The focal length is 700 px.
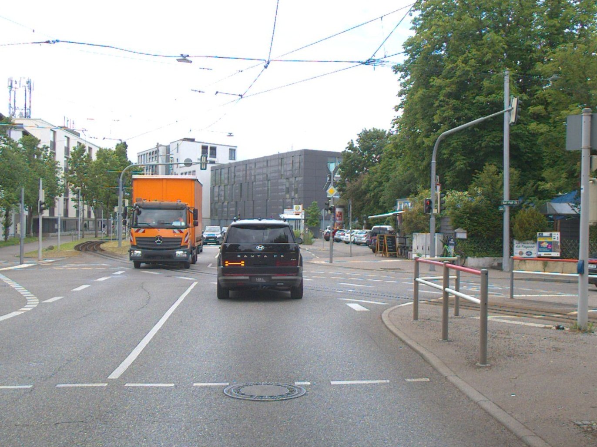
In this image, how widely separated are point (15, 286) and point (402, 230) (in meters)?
26.9

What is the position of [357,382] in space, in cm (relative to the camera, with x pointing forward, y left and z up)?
(676, -57, -146)

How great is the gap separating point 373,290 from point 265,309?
5.31 m

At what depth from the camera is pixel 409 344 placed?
881cm

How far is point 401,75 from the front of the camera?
43981 mm

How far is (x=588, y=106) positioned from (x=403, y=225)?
1063 centimetres

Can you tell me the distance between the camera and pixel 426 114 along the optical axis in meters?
41.8

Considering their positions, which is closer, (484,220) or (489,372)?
(489,372)

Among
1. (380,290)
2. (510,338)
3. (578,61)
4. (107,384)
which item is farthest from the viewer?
(578,61)

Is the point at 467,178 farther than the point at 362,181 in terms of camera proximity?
No

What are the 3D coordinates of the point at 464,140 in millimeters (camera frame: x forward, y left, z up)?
(39781, -9331, 4474)

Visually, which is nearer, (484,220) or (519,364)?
(519,364)

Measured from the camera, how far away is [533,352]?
8.10m

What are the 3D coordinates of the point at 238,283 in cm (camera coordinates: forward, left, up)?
(1420, 122, -116)

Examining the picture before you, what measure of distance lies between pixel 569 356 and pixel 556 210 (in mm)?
26723

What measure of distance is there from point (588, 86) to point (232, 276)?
24.0 meters

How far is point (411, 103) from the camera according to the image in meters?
42.5

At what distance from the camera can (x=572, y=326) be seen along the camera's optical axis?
34.3 feet

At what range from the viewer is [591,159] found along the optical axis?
29.4 meters

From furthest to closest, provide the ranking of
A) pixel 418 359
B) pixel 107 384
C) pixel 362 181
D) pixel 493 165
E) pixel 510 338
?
pixel 362 181, pixel 493 165, pixel 510 338, pixel 418 359, pixel 107 384

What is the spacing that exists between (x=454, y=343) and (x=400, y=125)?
130 ft

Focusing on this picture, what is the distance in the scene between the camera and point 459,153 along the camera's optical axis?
130 feet

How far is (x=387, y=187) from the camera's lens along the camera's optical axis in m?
63.3
